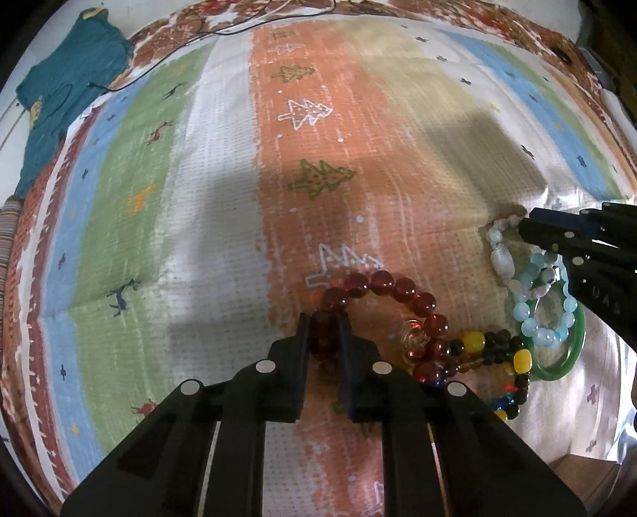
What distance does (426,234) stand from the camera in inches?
5.18

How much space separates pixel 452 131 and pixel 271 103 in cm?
14.9

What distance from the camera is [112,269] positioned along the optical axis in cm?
13.0

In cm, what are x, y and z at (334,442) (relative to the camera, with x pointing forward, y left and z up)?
(9.6, -0.6, -8.8)

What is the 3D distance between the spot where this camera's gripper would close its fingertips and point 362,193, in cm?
7.8

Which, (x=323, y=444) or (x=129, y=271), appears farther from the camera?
(x=129, y=271)

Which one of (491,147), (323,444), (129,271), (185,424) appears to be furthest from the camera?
(491,147)

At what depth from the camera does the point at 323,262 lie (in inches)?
5.03

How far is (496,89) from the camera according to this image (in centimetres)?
18.1

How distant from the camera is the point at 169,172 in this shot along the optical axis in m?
0.15

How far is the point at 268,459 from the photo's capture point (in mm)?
93

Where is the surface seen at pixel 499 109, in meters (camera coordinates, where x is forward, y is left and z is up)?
(0.166, -0.183, 0.158)

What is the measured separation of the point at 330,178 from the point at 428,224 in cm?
6.5

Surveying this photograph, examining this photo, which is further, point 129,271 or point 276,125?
point 276,125

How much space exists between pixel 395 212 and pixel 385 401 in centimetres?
10.2

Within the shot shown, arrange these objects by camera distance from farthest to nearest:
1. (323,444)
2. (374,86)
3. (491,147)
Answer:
(374,86) → (491,147) → (323,444)

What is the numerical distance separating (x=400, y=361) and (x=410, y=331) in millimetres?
17

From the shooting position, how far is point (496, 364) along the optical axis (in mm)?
107

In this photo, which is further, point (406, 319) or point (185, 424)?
point (406, 319)

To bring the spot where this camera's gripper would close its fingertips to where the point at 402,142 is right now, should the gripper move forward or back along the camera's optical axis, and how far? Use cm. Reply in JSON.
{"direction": "forward", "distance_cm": 2.2}

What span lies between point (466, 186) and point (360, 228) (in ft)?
0.27

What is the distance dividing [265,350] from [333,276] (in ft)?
0.17

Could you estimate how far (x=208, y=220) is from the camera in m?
0.14

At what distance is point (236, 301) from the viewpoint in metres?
0.12

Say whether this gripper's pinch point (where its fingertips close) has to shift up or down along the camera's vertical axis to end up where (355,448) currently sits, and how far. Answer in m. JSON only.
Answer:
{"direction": "down", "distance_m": 0.057}

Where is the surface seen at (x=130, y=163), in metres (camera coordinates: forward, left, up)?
(0.164, 0.182, 0.093)

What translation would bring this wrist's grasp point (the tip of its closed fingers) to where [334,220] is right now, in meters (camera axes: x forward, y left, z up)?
(0.000, -0.006, 0.057)
